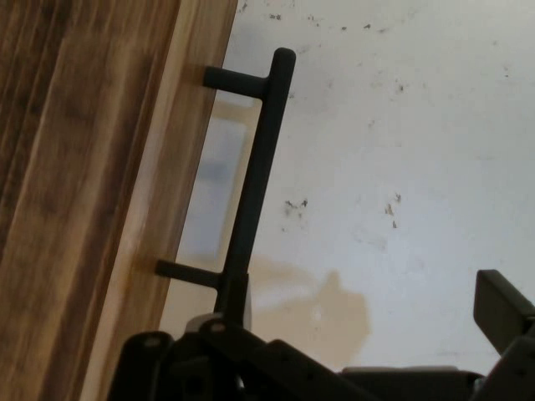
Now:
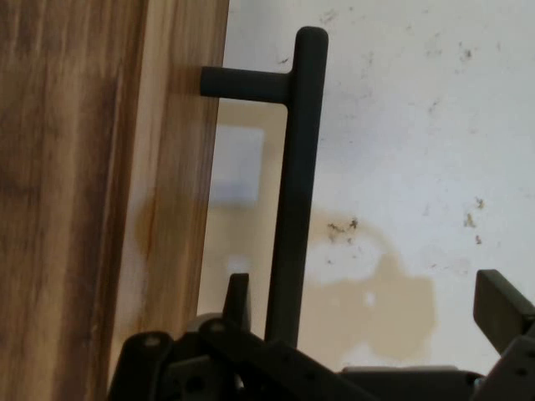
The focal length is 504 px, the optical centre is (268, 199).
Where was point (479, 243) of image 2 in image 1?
[395, 227]
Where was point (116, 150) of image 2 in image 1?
[146, 100]
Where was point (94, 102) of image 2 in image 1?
[137, 67]
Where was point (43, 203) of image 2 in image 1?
[95, 126]
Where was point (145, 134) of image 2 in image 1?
[164, 95]
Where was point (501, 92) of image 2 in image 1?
[422, 119]
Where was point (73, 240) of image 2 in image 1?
[111, 151]
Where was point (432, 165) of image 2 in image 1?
[367, 166]
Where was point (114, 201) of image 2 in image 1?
[140, 132]
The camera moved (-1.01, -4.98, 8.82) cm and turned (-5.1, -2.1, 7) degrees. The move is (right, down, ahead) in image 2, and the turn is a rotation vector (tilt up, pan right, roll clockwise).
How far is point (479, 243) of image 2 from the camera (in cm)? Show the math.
Match in image 1: (395, 227)
Lens distortion: small
With the camera's turn undone = (395, 227) rotated by (5.1, 2.1, -7) degrees = (415, 165)
Shift in y = 165 − 243 = -78 px
Pixels from centre = 165 − 199 = -34 px
Depth = (focal length × move down − pixels from centre × move ahead) / shift = (504 × (-4.98) − (-34) × 8.82) / (-78) = (-2509.92 − (-299.88)) / (-78) = -2210.04 / (-78) = 28.3 cm
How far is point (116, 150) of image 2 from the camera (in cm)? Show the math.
Match in image 1: (146, 100)
Lens distortion: small
With the camera's turn undone = (146, 100) rotated by (5.1, 2.1, -7) degrees = (149, 68)
Shift in y = 68 − 150 = -82 px
Pixels from centre = 68 − 199 = -131 px
Depth = (focal length × move down − pixels from centre × move ahead) / shift = (504 × (-4.98) − (-131) × 8.82) / (-82) = (-2509.92 − (-1155.42)) / (-82) = -1354.5 / (-82) = 16.5 cm
